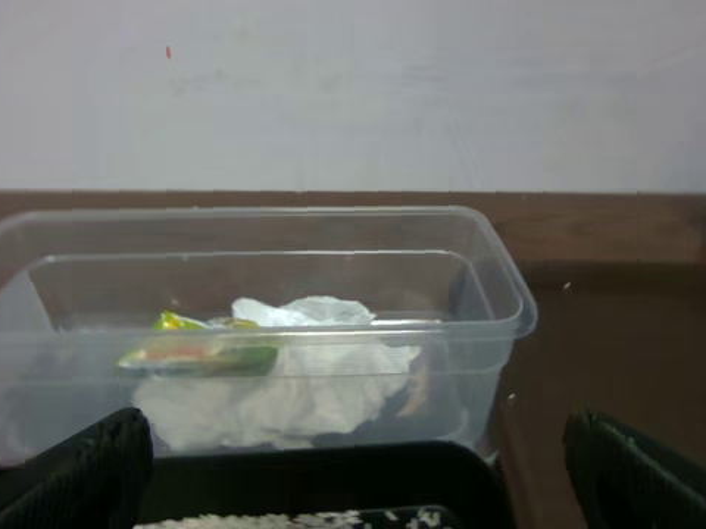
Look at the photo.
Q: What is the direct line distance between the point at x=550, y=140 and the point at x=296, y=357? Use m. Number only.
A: 0.487
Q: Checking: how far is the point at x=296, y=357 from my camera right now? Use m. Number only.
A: 0.243
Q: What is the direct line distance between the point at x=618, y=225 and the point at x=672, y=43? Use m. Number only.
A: 0.216
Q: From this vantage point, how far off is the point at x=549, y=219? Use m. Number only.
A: 0.546
